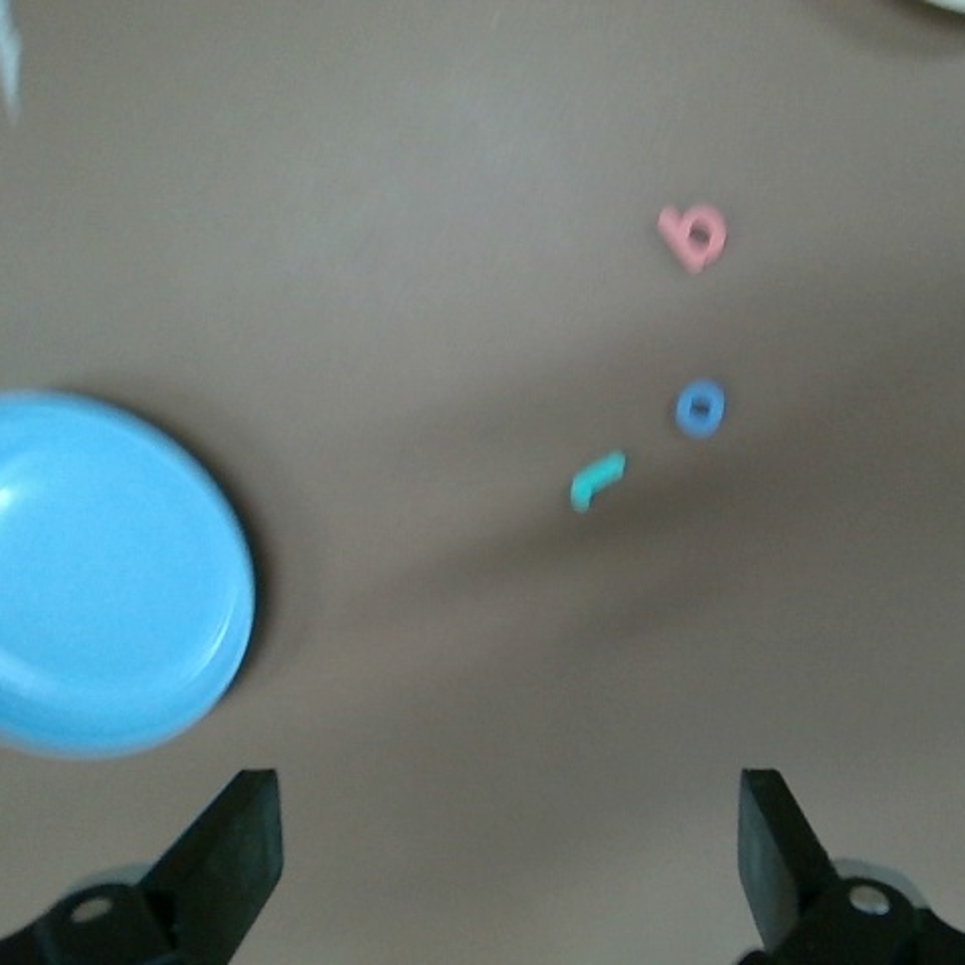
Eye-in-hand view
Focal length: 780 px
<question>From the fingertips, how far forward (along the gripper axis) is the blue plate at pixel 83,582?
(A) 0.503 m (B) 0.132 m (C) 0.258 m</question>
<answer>C</answer>
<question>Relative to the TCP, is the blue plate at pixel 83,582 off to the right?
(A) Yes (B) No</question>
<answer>B</answer>
